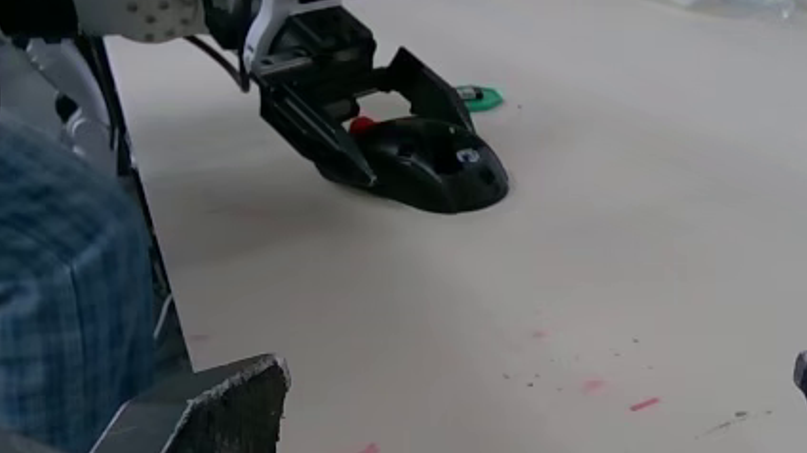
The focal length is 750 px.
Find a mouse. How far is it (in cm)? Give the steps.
Pixel: (431, 164)
Edge pixels: (370, 164), (501, 164)
Apparent size = 501 − 370 = 131 px
Actual size ≈ 6.9 cm
Depth = focal length × actual size / apparent size = 750 × 6.9 / 131 = 39.5 cm
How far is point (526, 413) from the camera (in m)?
0.258
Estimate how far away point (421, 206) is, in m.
0.389
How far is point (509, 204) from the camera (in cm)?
39.6
